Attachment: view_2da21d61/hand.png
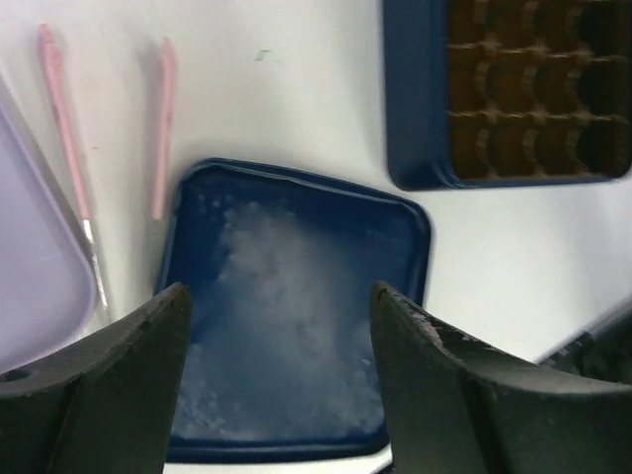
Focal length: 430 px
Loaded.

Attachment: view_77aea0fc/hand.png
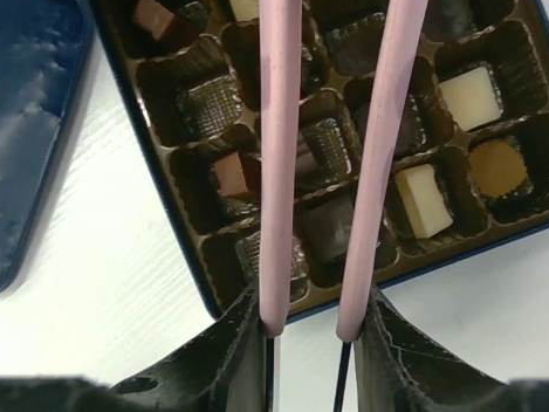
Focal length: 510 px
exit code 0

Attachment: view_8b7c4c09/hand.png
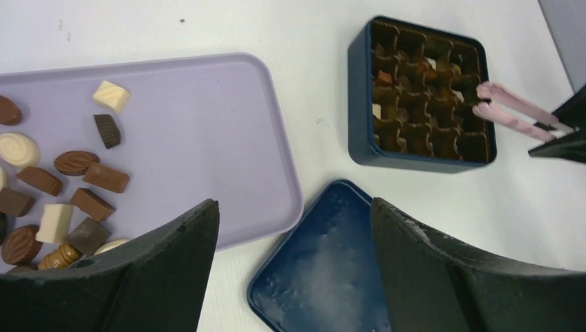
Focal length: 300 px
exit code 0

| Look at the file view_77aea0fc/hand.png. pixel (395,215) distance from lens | 23.3 cm |
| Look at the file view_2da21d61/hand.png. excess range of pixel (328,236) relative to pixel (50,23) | 7.3 cm |
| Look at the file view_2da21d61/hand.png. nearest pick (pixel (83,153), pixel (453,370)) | pixel (453,370) |
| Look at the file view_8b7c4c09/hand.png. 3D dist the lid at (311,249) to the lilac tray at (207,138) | 17.5 cm |
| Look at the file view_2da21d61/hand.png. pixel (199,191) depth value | 25.5 cm |
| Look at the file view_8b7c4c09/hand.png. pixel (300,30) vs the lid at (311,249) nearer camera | the lid at (311,249) |
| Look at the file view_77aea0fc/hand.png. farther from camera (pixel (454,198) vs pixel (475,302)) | pixel (475,302) |
